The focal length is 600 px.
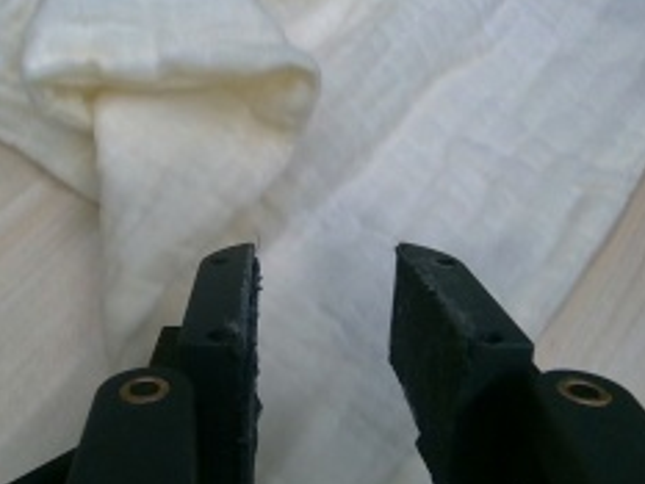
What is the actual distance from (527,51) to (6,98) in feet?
0.54

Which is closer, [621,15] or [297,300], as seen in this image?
[297,300]

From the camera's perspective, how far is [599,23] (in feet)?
0.72

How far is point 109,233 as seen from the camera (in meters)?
0.13

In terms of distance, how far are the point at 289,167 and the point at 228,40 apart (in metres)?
0.04

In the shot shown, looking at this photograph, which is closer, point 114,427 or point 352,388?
point 114,427

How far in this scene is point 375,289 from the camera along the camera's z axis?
6.25 inches

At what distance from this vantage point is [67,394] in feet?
0.44

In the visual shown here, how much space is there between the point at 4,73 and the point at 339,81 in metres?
0.10

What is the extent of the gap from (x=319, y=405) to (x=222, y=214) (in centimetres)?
5.1

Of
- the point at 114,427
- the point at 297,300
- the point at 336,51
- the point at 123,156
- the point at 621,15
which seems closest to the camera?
the point at 114,427

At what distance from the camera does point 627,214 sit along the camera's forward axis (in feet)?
0.60

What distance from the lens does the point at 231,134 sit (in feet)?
0.48

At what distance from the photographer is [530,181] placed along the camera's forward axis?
183mm

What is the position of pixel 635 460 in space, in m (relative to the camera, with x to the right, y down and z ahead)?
(0.031, 0.022, 0.061)

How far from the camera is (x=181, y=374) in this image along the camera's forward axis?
71mm

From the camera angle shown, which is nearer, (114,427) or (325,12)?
(114,427)

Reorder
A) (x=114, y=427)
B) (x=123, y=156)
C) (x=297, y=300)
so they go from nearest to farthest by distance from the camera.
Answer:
(x=114, y=427)
(x=123, y=156)
(x=297, y=300)

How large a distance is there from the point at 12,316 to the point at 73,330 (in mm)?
15

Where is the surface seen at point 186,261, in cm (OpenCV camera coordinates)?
(-3.1, 0.5, 13.6)

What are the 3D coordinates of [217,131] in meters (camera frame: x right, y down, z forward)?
(-0.026, -0.027, 0.145)

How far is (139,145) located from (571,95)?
5.59 inches

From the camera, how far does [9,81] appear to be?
15.7cm
